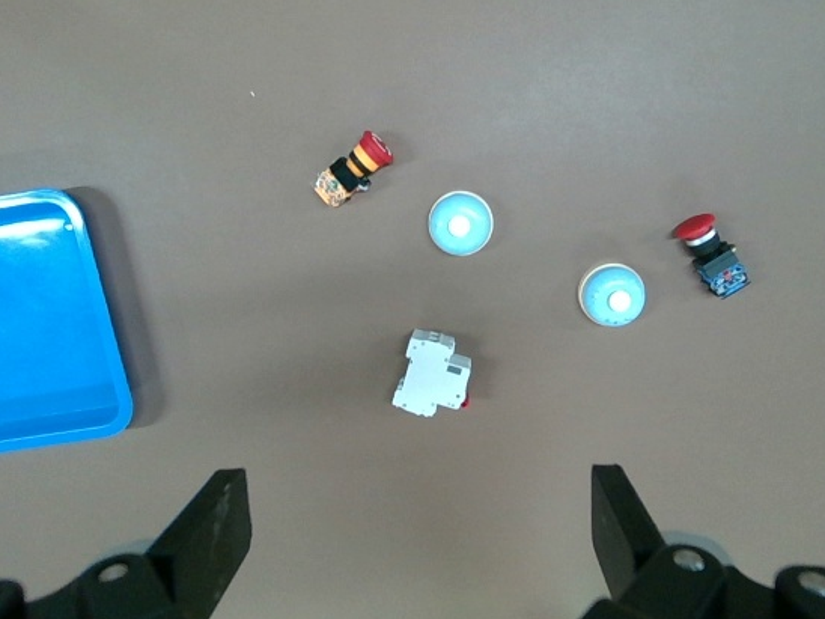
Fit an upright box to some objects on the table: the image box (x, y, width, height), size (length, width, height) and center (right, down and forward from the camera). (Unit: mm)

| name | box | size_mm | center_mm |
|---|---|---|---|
| blue round cap | [429, 191, 65, 65] | [58, 57, 37] | [46, -83, 559] |
| blue round cap | [578, 264, 68, 63] | [58, 56, 39] | [193, -15, 555] |

